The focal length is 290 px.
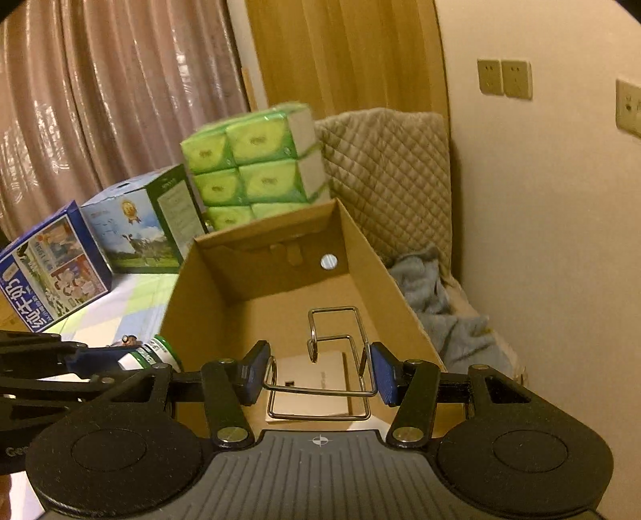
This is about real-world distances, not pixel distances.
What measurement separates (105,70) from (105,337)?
1.382 meters

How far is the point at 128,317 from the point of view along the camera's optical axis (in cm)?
49.3

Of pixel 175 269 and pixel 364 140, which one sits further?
pixel 364 140

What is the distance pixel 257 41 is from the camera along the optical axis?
1.674 ft

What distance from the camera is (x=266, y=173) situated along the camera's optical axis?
0.506m

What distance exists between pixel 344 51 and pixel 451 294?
707 millimetres

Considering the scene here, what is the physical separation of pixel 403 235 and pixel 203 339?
2.012 ft

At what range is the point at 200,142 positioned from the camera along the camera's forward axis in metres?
0.512

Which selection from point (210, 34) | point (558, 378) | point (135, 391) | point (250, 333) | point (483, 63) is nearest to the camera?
point (135, 391)

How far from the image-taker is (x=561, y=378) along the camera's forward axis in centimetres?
54.9

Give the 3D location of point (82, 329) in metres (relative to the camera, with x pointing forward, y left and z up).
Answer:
(0.489, 0.509, -0.112)

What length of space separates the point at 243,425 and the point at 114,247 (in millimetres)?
702

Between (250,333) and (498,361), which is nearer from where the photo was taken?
(250,333)

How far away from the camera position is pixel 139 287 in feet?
1.871

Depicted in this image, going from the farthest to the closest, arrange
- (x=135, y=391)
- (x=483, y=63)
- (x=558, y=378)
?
1. (x=558, y=378)
2. (x=483, y=63)
3. (x=135, y=391)

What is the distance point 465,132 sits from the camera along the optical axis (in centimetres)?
68.8

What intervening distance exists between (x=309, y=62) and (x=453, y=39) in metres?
0.398

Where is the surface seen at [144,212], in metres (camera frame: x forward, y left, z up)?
(0.493, 0.335, 0.124)

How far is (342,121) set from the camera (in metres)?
0.634

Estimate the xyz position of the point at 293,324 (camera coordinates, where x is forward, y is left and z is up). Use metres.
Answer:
(0.407, 0.035, -0.065)

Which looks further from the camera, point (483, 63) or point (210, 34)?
point (210, 34)

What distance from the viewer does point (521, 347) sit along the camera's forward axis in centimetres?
71.2

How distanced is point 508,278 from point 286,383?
695 millimetres
